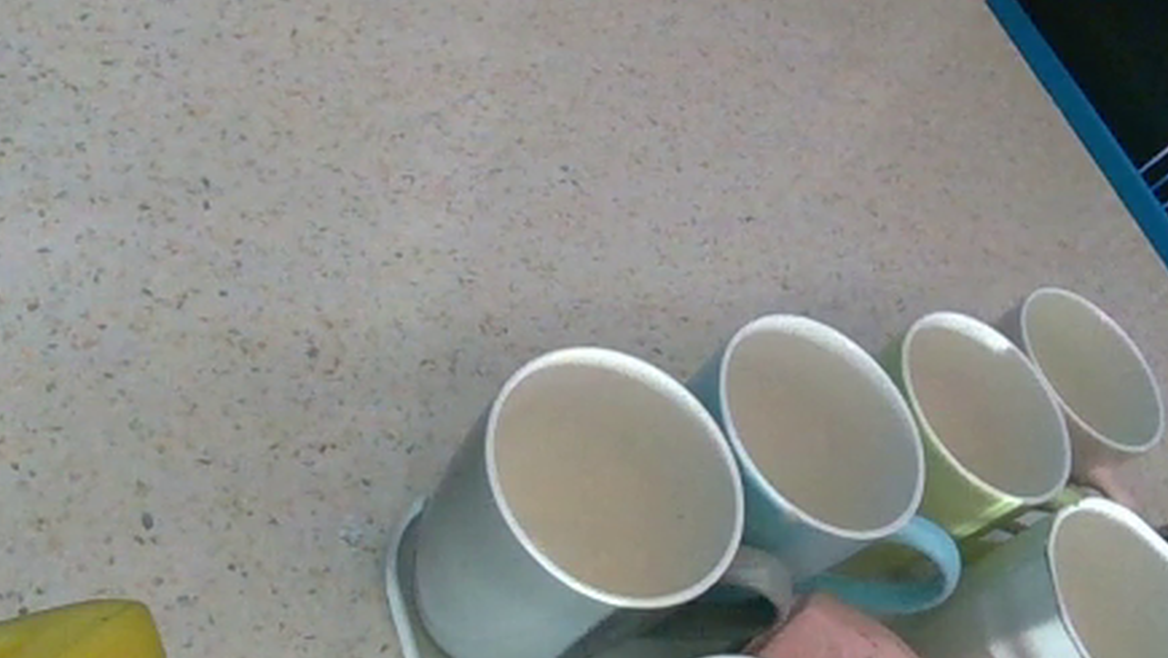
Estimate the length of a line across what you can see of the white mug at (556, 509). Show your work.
Actual span ≈ 10.0 cm
Edges: (416, 544), (734, 465)
Span in the image = sqrt((734 - 416)^2 + (544 - 465)^2) = 328 px
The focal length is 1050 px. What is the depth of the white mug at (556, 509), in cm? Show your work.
Depth = focal length * actual span / span in the image = 1050 * 10.0 / 328 = 32.0 cm
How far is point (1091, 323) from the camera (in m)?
0.475
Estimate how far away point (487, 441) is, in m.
0.279
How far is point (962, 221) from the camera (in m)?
0.673
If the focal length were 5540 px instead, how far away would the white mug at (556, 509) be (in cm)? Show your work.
Depth = focal length * actual span / span in the image = 5540 * 10.0 / 328 = 168.9 cm
